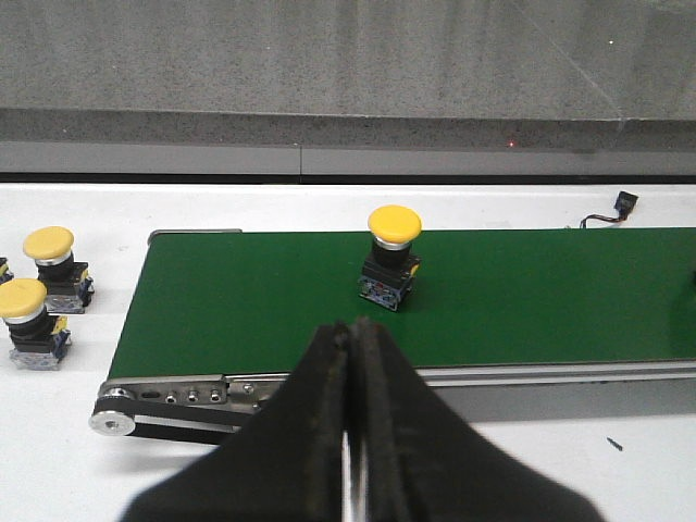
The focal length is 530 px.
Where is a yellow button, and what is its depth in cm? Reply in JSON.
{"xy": [395, 223], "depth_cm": 38.0}
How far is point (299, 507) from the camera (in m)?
0.05
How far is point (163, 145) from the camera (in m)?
0.61
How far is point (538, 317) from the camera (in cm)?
41.3
